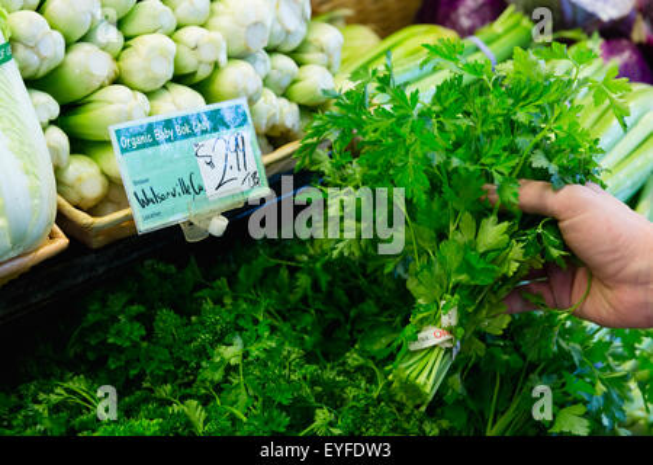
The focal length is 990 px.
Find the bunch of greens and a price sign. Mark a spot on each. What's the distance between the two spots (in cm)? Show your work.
Bunch of greens: at (456, 182), depth: about 89.5 cm
Price sign: at (189, 163), depth: about 96.8 cm
Gap across the image: about 25.2 cm
Depth gap = 96.8 - 89.5 = 7.3 cm
Distance = sqrt(gap across the image^2 + depth gap^2) = sqrt(25.2^2 + 7.3^2) = 26.2 cm
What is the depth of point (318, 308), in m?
1.049
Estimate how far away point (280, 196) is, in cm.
110.9
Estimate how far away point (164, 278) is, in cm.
105.2
